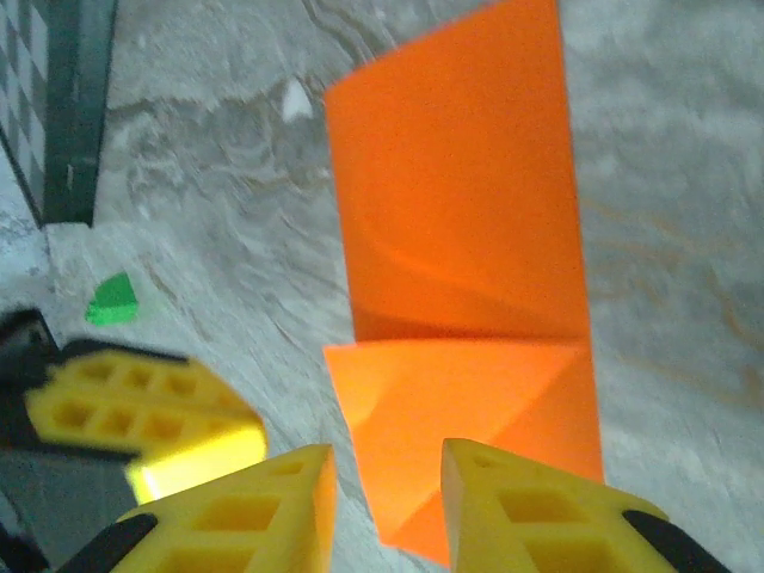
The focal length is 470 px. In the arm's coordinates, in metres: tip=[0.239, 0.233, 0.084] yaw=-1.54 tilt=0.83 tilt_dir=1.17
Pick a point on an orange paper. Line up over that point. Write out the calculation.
Orange paper: pixel (449, 131)
Spot straight below the gripper: (549, 378)
Offset right in the image ≈ -0.036 m
Offset up in the image ≈ 0.078 m
Image right, in the arm's axes = (cos(yaw), sin(yaw)) = (cos(-1.54), sin(-1.54)) = (0.031, -1.000)
Image up, in the arm's axes = (-sin(yaw), cos(yaw)) = (1.000, 0.031)
Move = offset right × image right + offset up × image up = -0.036 × (0.031, -1.000) + 0.078 × (1.000, 0.031) = (0.077, 0.038) m
Target = tip + move = (0.239, 0.233) + (0.077, 0.038) = (0.316, 0.271) m
Distance to move = √(0.077² + 0.038²) = 0.086 m
Lined up already (within 0.02 m)? 0.086 ≥ 0.02, so no
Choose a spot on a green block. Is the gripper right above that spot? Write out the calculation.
Green block: pixel (112, 305)
Spot straight below the gripper: (549, 378)
Offset right in the image ≈ -0.354 m
Offset up in the image ≈ -0.011 m, after correcting for the viewing angle (in raw pixels, the point is above the landing spot)
Image right, in the arm's axes = (cos(yaw), sin(yaw)) = (cos(-1.54), sin(-1.54)) = (0.031, -1.000)
Image up, in the arm's axes = (-sin(yaw), cos(yaw)) = (1.000, 0.031)
Move = offset right × image right + offset up × image up = -0.354 × (0.031, -1.000) + (-0.011) × (1.000, 0.031) = (-0.022, 0.354) m
Target = tip + move = (0.239, 0.233) + (-0.022, 0.354) = (0.217, 0.587) m
Distance to move = √((-0.022)² + 0.354²) = 0.355 m
Lined up (within 0.02 m)? 0.355 ≥ 0.02, so no
